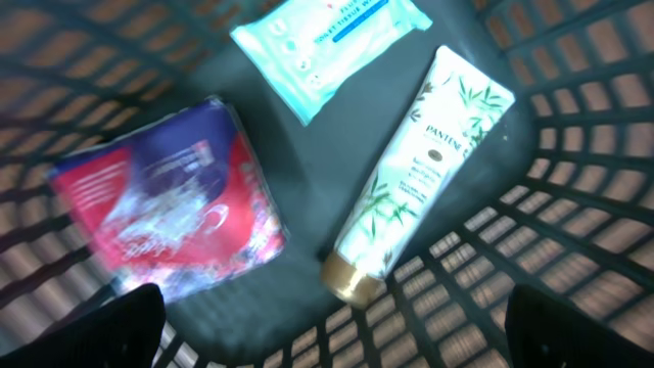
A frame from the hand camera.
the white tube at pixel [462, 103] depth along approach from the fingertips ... 0.187 meters
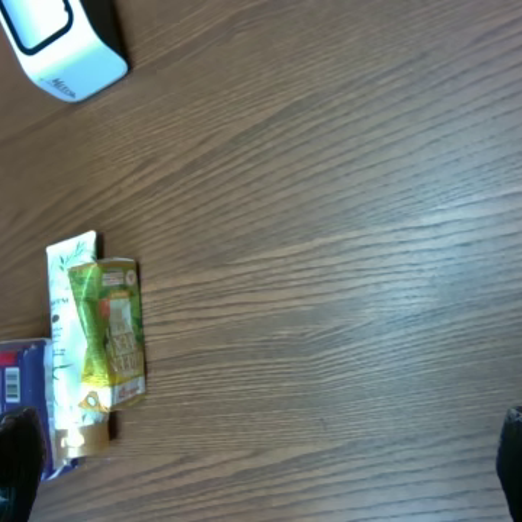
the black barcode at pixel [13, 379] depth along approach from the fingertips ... 0.287 meters
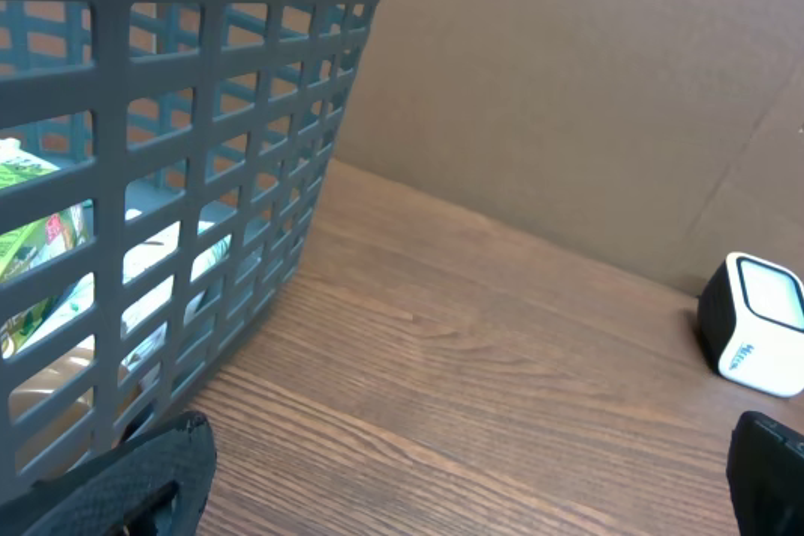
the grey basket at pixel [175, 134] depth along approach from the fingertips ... 0.074 meters
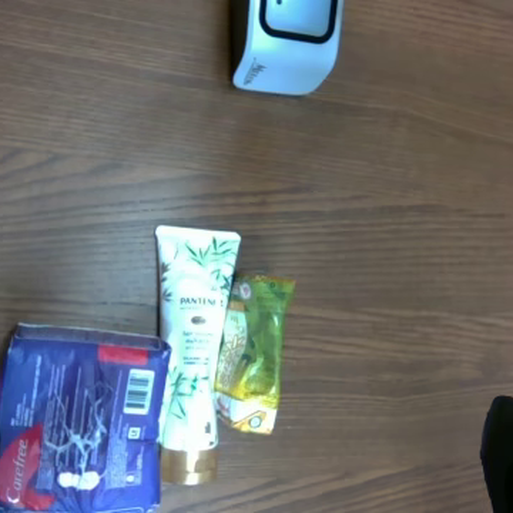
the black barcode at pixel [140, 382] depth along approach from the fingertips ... 0.202 meters
